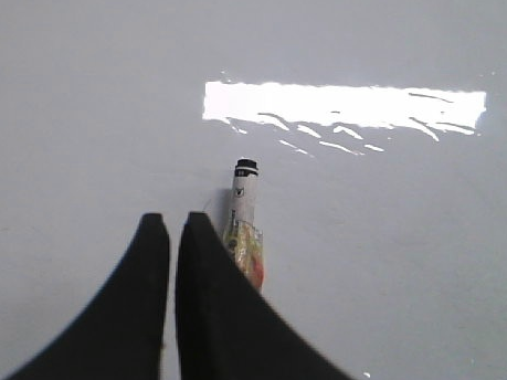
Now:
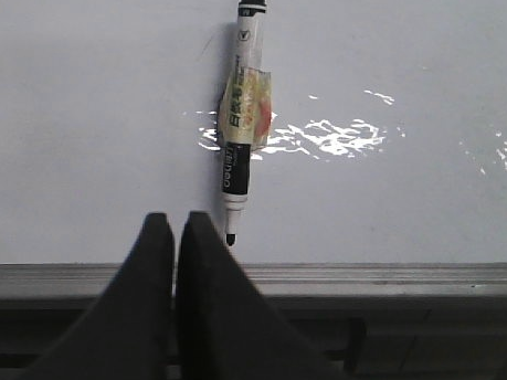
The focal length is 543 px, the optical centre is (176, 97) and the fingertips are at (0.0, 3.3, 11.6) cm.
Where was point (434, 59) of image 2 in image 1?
[407, 234]
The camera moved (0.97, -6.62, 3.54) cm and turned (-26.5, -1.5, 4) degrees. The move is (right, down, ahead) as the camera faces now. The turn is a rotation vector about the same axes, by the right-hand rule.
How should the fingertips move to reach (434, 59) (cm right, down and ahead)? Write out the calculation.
In image 1: (407, 234)
Lens distortion: small
Without the rotation = (407, 234) rotated by (26.5, 1.5, -4) degrees = (424, -39)
Shift in y = -39 - 59 = -98 px
Pixels from centre = -39 - 97 = -136 px
Depth = (focal length * move down - pixels from centre * move ahead) / shift = (543 * (-6.62) - (-136) * 3.54) / (-98) = (-3594.66 - (-481.44)) / (-98) = -3113.22 / (-98) = 31.8 cm
Right of the camera ~ 14.9 cm
Down from the camera ~ -2.2 cm
Offset = (right, down, depth) - fingertips = (14.9, -2.2, 31.8) - (0.0, 3.3, 11.6) = (14.9, -5.5, 20.2) cm
Is that point where the fingertips would close? no
